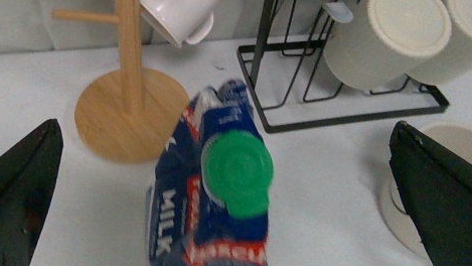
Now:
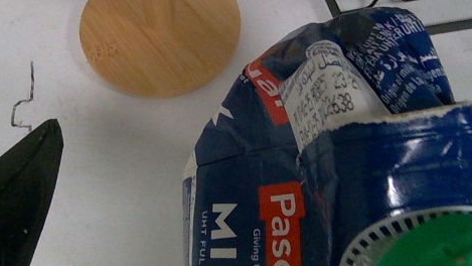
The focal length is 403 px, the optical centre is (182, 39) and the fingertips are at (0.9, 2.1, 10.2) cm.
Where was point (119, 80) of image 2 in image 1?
[101, 149]
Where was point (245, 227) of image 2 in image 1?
[179, 200]
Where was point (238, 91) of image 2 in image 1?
[178, 128]
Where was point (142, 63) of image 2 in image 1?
[119, 138]
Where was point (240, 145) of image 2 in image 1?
[179, 160]
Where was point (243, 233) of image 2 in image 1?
[178, 203]
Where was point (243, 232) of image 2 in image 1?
[178, 202]
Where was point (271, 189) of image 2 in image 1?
[193, 177]
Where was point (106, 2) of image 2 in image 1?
[95, 94]
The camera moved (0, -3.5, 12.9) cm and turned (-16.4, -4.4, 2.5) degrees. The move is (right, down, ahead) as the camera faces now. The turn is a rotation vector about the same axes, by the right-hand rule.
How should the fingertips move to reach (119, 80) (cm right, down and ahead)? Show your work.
Match in image 1: (101, 149)
Lens distortion: small
Corrected for the turn = (101, 149) rotated by (16.4, 4.4, -2.5) degrees = (137, 33)
Shift in y = 33 - 80 = -47 px
Pixels from centre = 33 - 39 = -6 px
Depth = (focal length * move down - pixels from centre * move ahead) / shift = (403 * (-3.5) - (-6) * 12.9) / (-47) = (-1410.5 - (-77.4)) / (-47) = -1333.1 / (-47) = 28.4 cm
Right of the camera = (x - centre x) * depth / focal length = (119 - 182) * 28.4 / 403 = -4.4 cm
Down from the camera = (y - centre y) * depth / focal length = (80 - 39) * 28.4 / 403 = 2.9 cm
Offset = (right, down, depth) - fingertips = (-4.4, 2.9, 28.4) - (0.9, 2.1, 10.2) = (-5.3, 0.8, 18.2) cm
Is that point where the fingertips would close? no
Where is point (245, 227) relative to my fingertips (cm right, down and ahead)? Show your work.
Match in image 1: (179, 200)
Lens distortion: small
Corrected for the turn = (179, 200) rotated by (16.4, 4.4, -2.5) degrees = (214, 77)
Shift in y = 77 - 227 = -150 px
Pixels from centre = 77 - 39 = 38 px
Depth = (focal length * move down - pixels from centre * move ahead) / shift = (403 * (-3.5) - 38 * 12.9) / (-150) = (-1410.5 - 490.2) / (-150) = -1900.7 / (-150) = 12.7 cm
Right of the camera = (x - centre x) * depth / focal length = (245 - 182) * 12.7 / 403 = 2.0 cm
Down from the camera = (y - centre y) * depth / focal length = (227 - 39) * 12.7 / 403 = 5.9 cm
Offset = (right, down, depth) - fingertips = (2.0, 5.9, 12.7) - (0.9, 2.1, 10.2) = (1.1, 3.8, 2.5) cm
Is that point where the fingertips would close? no
